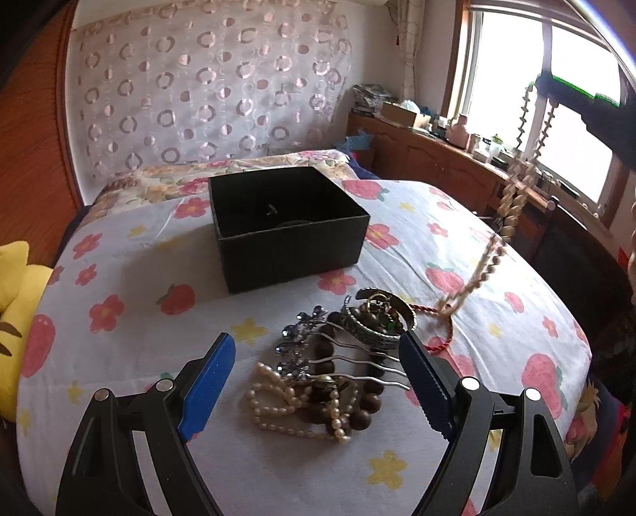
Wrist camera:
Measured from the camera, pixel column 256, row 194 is 27.1 centimeters away.
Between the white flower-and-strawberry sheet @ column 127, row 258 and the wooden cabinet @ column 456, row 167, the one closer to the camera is the white flower-and-strawberry sheet.
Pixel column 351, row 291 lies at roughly 21.5 centimeters from the camera.
